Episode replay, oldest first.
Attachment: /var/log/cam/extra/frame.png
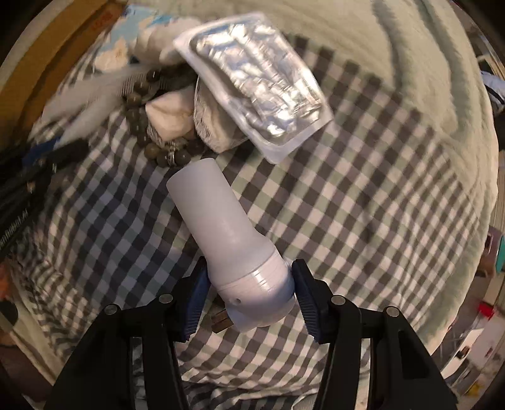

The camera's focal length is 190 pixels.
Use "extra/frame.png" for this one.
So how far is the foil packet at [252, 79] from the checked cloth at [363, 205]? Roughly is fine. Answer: ~11 centimetres
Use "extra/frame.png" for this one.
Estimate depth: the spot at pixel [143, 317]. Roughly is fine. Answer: ~6 centimetres
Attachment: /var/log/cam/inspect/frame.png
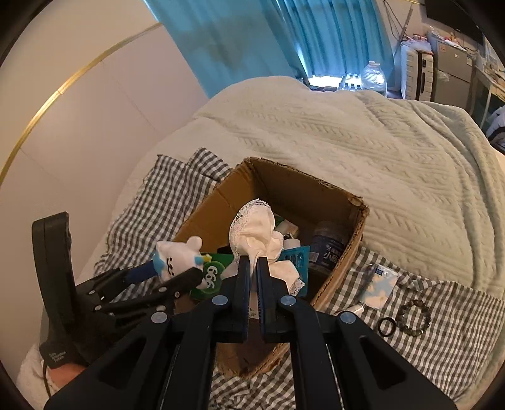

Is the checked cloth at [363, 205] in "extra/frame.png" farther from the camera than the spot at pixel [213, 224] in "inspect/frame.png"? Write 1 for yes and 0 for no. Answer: 0
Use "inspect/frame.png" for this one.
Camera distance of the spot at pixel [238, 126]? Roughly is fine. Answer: ~56 centimetres
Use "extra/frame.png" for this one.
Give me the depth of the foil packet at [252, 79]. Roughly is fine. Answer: ~9 centimetres
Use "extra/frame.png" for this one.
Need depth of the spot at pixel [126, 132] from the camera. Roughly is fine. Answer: ~12 centimetres
